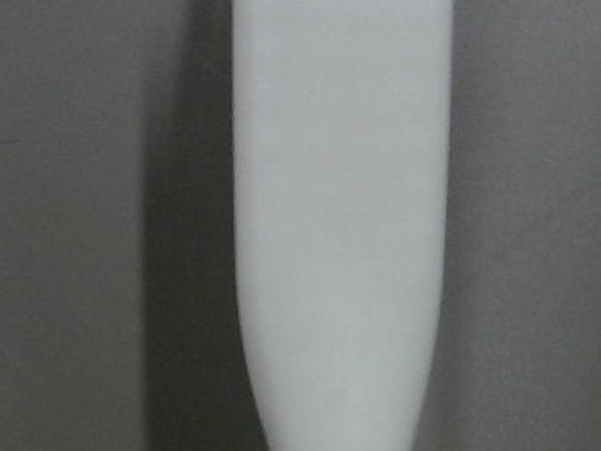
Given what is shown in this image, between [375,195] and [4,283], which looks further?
[4,283]

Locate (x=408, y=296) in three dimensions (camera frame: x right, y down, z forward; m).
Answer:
(0.018, 0.012, 0.125)

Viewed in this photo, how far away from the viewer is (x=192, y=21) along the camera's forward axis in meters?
0.227

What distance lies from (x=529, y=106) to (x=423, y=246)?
0.402ft

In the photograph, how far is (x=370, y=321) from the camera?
0.123 meters

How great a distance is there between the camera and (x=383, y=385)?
12.4 centimetres

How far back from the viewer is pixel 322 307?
0.402 feet

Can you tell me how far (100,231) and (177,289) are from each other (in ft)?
0.099

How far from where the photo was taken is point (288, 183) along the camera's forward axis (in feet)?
0.400

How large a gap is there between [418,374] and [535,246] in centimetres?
11.8

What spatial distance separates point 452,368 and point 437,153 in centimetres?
12.5

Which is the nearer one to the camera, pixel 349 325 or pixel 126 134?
pixel 349 325

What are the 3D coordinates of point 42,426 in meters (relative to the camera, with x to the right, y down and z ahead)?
(-0.082, 0.064, 0.233)

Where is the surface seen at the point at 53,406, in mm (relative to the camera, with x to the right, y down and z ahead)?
(-78, 58, 233)

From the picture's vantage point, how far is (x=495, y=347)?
0.234 m

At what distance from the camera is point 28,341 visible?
23.1 cm

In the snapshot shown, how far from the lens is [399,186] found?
122 millimetres

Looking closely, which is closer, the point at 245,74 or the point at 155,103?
the point at 245,74

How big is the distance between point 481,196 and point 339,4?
0.126 m

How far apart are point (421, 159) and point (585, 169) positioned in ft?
0.420

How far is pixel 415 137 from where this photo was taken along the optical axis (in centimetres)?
12.2
